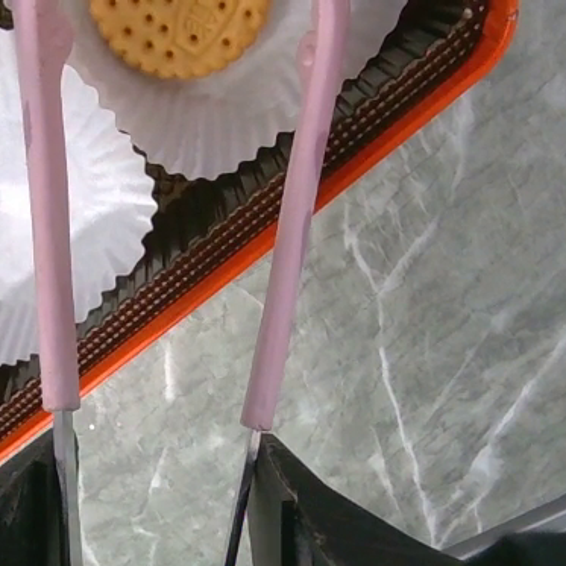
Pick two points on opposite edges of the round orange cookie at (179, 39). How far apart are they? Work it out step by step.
Physical span ≈ 3.8 cm
Opposite edges: (106, 39), (254, 39)
Apparent span = 254 − 106 = 148 px
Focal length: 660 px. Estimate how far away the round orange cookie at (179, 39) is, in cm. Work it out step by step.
Distance from the camera = focal length × physical span / apparent span = 660 × 3.8 / 148 = 16.9 cm
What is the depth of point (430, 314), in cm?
22.8
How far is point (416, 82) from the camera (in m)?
0.143
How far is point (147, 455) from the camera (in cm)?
26.0
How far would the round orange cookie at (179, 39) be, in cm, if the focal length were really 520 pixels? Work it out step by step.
Distance from the camera = focal length × physical span / apparent span = 520 × 3.8 / 148 = 13.4 cm
